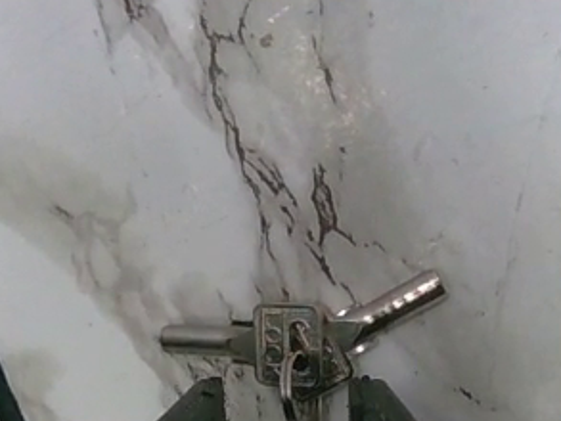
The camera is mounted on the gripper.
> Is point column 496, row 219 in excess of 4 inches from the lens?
yes
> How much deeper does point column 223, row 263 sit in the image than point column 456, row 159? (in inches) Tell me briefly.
Approximately 0.9 inches.
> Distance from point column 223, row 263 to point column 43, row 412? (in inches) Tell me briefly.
approx 2.7 inches
